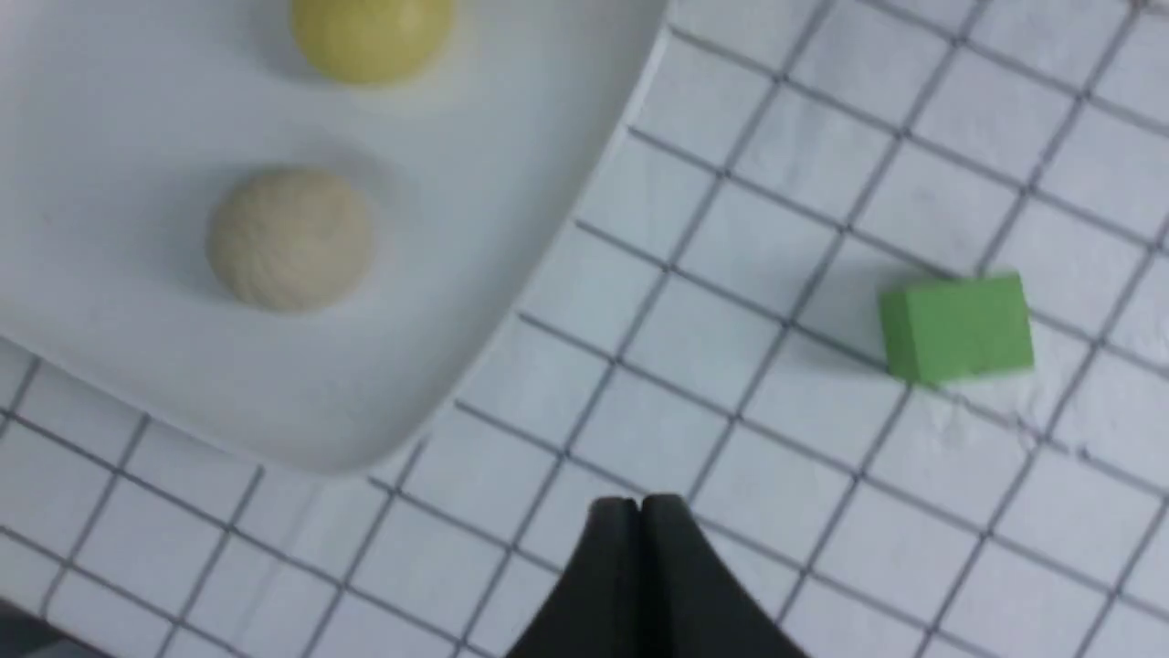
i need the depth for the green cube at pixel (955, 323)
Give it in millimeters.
257 millimeters
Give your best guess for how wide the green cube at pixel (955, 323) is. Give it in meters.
0.030 meters
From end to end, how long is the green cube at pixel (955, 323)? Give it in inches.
1.7 inches
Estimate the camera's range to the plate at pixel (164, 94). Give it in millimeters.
310 millimeters
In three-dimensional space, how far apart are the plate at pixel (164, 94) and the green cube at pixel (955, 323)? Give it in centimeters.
29.0 centimeters
